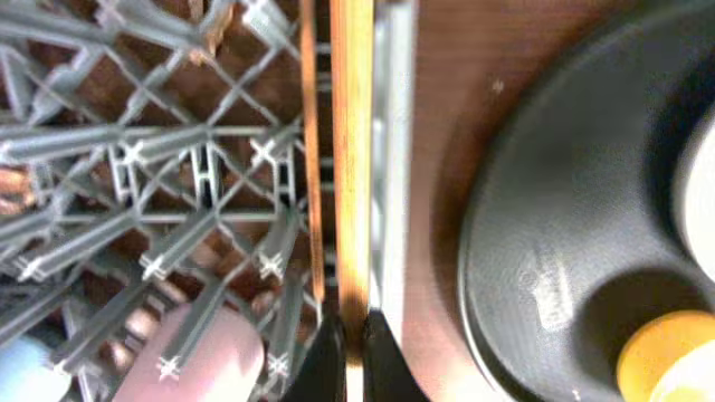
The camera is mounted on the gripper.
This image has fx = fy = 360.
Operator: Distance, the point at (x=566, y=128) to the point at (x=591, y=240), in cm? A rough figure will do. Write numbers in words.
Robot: Nine centimetres
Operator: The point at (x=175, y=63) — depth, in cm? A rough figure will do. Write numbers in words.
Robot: Twenty-one centimetres
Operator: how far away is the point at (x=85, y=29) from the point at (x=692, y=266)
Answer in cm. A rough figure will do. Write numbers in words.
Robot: Forty-four centimetres
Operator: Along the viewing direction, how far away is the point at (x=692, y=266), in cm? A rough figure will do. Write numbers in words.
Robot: Twenty-eight centimetres
